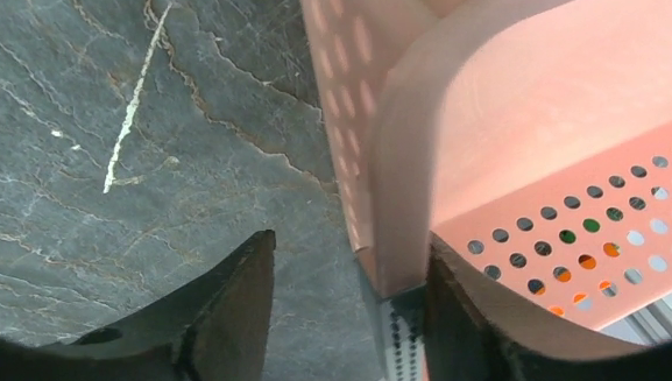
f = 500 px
The point at <214, 302> to the point at <139, 182>, how far in cm? Round it.
=> About 9cm apart.
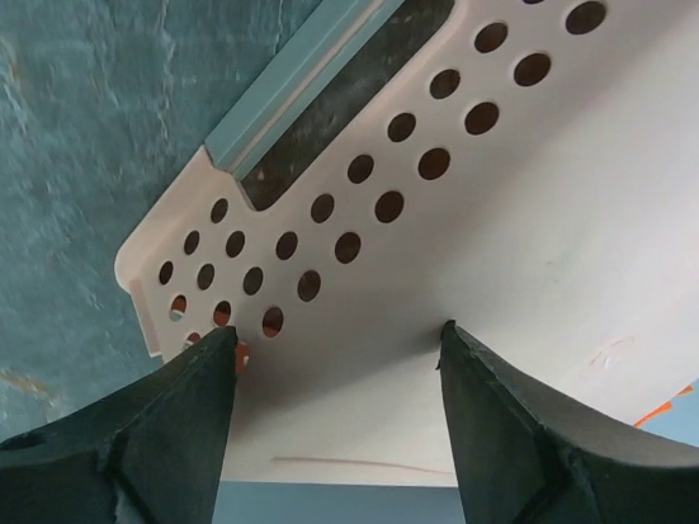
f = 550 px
The point at <552, 466> to the point at <612, 5>, how far in cm? Round it.
=> About 10cm apart.
